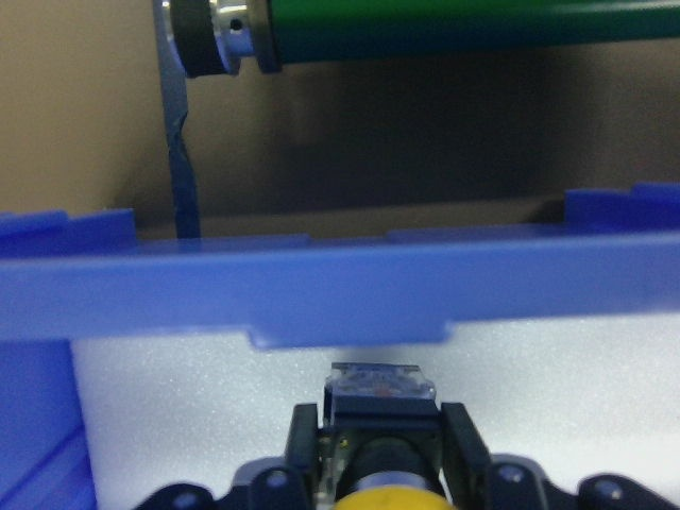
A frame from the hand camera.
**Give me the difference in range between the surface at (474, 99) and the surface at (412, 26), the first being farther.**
about 0.068m

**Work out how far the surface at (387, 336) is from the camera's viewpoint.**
about 0.072m

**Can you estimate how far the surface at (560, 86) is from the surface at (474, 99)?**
about 0.034m

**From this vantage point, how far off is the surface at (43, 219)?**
about 0.138m

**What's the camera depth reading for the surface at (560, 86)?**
about 0.197m

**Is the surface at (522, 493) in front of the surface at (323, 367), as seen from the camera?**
yep

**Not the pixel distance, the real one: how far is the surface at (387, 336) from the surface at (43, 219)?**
about 0.114m

